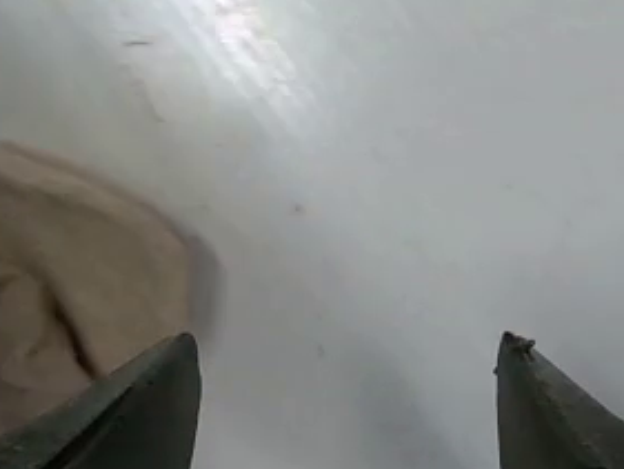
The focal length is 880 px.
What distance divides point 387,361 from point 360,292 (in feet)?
0.07

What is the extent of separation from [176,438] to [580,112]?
0.416 feet

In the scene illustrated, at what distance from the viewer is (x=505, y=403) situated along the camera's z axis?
5.33 inches

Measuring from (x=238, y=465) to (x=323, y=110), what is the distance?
0.347 ft

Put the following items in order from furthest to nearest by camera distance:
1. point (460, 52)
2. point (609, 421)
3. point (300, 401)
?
point (300, 401) → point (460, 52) → point (609, 421)

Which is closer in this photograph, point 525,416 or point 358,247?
point 525,416

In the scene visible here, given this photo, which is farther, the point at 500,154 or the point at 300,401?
the point at 300,401

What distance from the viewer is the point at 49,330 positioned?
0.25 metres

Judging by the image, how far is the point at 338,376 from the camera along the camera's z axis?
240mm

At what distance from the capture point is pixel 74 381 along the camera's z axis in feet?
0.80

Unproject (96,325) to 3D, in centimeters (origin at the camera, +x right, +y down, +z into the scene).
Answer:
(-5.9, 2.5, 24.6)

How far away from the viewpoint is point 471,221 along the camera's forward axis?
0.723 feet

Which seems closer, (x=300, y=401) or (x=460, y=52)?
(x=460, y=52)

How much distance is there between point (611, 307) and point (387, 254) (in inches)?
2.31

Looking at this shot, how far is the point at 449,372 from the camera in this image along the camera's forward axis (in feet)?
0.75

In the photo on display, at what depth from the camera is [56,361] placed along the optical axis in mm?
243

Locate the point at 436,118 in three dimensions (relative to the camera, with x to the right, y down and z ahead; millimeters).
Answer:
(31, -29, 219)

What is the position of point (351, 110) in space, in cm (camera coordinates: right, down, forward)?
(1.1, -3.2, 22.6)

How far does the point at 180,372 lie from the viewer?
140mm

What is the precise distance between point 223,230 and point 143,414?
0.13 m

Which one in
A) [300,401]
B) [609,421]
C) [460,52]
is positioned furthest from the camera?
[300,401]

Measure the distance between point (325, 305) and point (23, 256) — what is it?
0.09m

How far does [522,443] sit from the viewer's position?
0.393 ft
